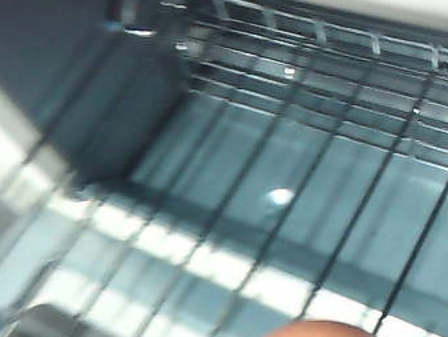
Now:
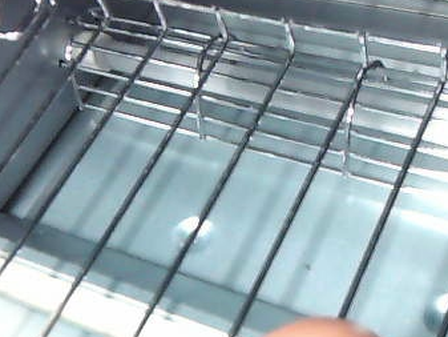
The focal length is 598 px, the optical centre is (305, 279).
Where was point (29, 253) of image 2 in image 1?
[148, 213]
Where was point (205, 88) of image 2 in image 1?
[294, 79]
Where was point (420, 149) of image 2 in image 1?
out of view
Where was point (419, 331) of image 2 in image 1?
out of view
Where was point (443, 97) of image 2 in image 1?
out of view
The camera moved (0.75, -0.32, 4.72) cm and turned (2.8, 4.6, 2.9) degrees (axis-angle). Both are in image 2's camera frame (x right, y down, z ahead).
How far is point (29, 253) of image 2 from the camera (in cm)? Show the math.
Match in image 1: (148, 213)
Lens distortion: small
With the camera's turn undone = (148, 213) rotated by (-2.8, -4.6, -2.9) degrees = (94, 251)
Shift in x = 94 − 29 = 65 px
Pixels from centre = 94 − 305 = -211 px
Depth = (focal length × move right − pixels from centre × move ahead) / shift = (598 × 0.75 − (-211) × 4.72) / 65 = (448.5 − (-995.92)) / 65 = 1444.42 / 65 = 22.2 cm
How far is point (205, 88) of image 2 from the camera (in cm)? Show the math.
Match in image 1: (294, 79)
Lens distortion: small
With the camera's turn undone = (294, 79) rotated by (-2.8, -4.6, -2.9) degrees = (237, 112)
Shift in x = 237 − 205 = 32 px
Pixels from centre = 237 − 305 = -68 px
Depth = (focal length × move right − pixels from centre × move ahead) / shift = (598 × 0.75 − (-68) × 4.72) / 32 = (448.5 − (-320.96)) / 32 = 769.46 / 32 = 24.0 cm
